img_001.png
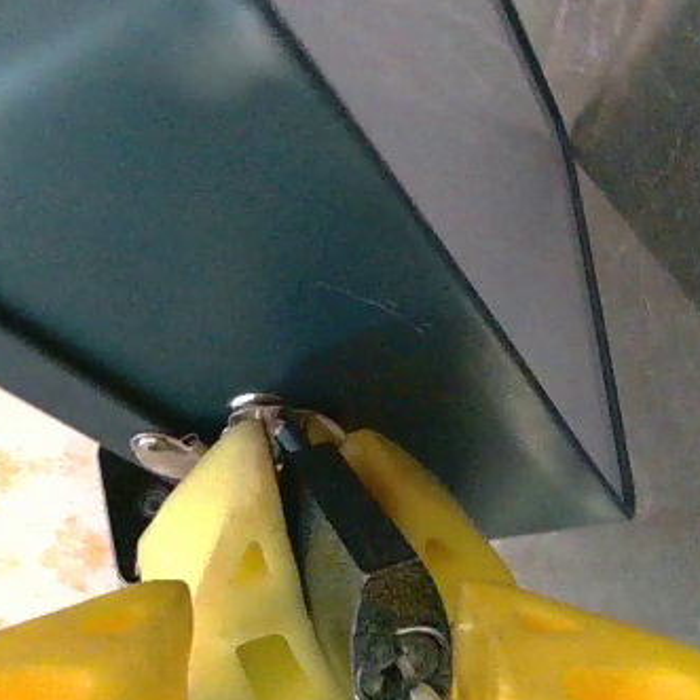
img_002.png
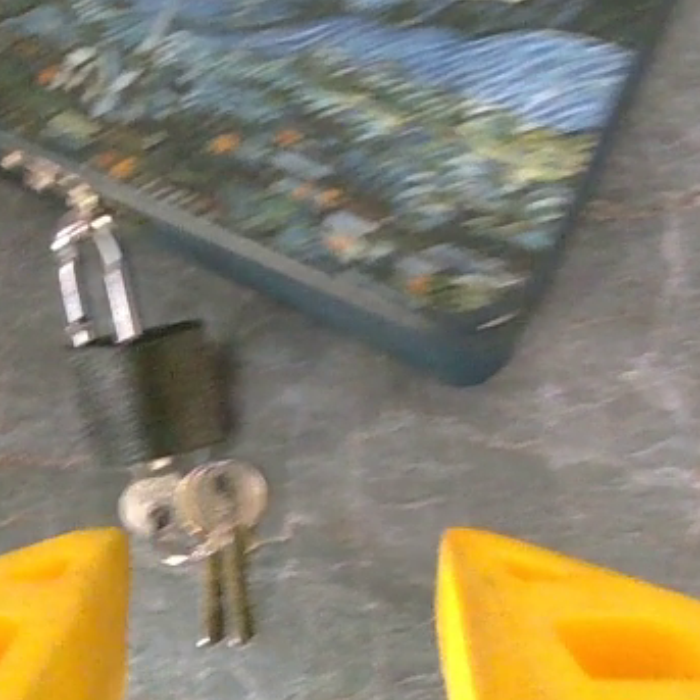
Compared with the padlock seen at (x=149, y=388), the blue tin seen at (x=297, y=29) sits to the right in the photo.
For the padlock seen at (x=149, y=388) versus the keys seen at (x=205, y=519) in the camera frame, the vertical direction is up.
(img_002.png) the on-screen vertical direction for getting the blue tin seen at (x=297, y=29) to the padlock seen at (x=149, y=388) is down
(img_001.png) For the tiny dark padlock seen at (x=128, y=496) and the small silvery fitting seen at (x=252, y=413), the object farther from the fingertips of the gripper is the tiny dark padlock.
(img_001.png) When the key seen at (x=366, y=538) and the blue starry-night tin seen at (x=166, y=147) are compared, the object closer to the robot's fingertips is the key.
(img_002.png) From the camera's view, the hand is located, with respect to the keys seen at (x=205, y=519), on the right.
